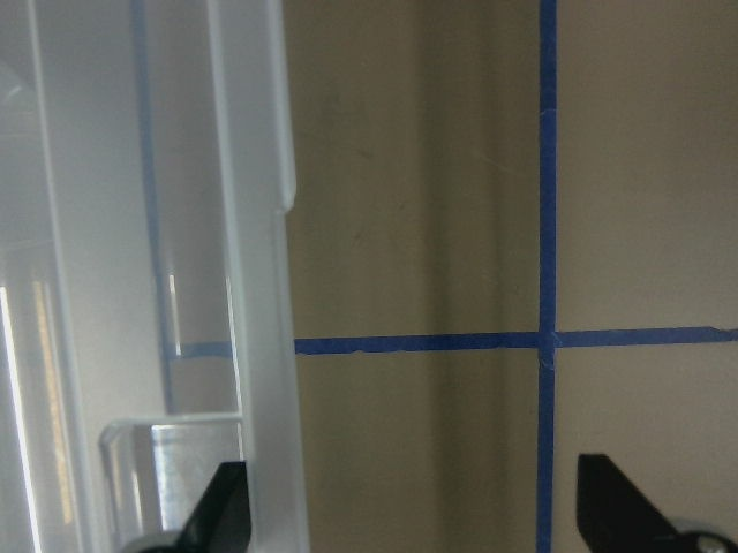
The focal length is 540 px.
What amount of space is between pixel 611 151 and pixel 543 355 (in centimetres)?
12.9

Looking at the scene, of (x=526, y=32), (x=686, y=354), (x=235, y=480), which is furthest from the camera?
(x=686, y=354)

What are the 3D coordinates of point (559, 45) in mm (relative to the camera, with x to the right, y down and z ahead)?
(109, -134, 310)

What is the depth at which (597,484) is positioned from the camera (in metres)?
0.132

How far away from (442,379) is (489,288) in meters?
0.063

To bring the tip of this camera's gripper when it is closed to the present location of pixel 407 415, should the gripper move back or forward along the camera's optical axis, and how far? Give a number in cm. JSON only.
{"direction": "forward", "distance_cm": 17.4}

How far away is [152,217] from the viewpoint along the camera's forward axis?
0.316 m

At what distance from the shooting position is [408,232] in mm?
321

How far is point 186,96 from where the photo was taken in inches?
12.19

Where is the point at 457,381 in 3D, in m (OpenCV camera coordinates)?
(0.053, 0.065, 0.332)

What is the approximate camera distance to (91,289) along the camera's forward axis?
32.0cm

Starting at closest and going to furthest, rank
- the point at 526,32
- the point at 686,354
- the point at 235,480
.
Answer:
1. the point at 235,480
2. the point at 526,32
3. the point at 686,354

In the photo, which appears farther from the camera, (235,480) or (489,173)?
(489,173)

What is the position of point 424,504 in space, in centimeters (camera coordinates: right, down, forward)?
(3.4, 14.5, 34.1)

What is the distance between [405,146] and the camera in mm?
315

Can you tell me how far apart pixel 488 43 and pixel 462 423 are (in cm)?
22.8

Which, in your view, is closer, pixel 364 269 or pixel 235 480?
pixel 235 480

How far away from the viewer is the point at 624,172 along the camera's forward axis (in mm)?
319

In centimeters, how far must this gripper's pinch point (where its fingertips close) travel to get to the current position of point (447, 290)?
17.6

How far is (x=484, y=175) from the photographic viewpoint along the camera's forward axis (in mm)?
318

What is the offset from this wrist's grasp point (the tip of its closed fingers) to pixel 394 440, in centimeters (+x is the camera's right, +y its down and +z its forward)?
(0.3, 4.5, 17.6)

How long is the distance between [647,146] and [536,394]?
0.535 ft

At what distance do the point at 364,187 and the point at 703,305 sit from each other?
0.220 m

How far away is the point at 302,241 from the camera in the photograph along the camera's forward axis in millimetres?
321

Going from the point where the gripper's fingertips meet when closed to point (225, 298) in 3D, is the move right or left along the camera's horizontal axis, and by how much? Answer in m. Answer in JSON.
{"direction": "left", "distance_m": 0.100}

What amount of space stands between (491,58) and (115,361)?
287 mm

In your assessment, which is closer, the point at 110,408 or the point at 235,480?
the point at 235,480
